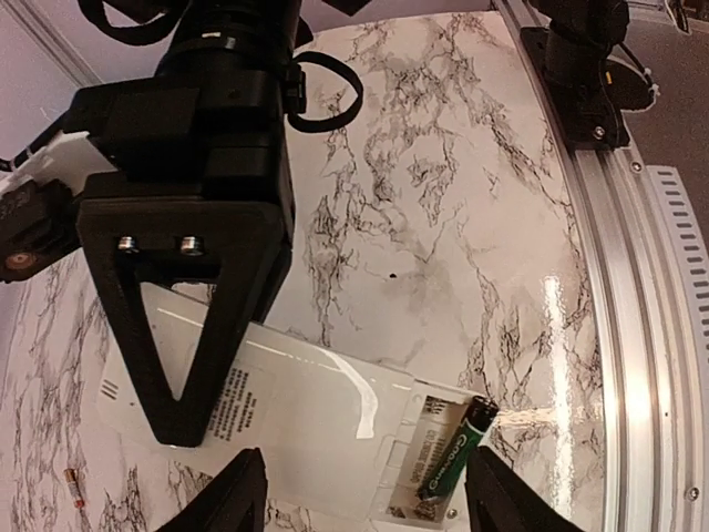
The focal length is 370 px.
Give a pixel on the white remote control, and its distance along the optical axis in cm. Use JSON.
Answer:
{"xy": [311, 411], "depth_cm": 11.1}

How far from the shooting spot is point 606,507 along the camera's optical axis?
0.18 m

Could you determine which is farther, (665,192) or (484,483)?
(665,192)

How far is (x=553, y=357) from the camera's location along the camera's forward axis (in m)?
0.23

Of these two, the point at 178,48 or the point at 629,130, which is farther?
the point at 629,130

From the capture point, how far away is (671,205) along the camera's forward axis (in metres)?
0.25

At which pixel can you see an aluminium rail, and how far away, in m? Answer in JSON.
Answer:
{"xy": [620, 334], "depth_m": 0.227}

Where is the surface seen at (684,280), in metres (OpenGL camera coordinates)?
(0.261, -0.006, -0.224)

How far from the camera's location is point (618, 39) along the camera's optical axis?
22.1 cm

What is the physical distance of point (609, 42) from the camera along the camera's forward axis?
0.23m

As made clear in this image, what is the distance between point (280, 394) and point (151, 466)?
0.26m

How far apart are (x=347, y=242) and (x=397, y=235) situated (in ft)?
0.14

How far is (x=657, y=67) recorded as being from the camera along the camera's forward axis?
0.31 metres

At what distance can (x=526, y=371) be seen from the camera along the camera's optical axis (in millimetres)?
236

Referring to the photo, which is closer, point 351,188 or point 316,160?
point 351,188

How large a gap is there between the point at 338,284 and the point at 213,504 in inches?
9.21

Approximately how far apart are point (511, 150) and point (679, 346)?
0.22 meters

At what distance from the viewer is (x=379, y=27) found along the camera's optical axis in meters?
0.42

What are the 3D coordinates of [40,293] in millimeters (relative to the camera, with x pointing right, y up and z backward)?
(-452, -27, -392)
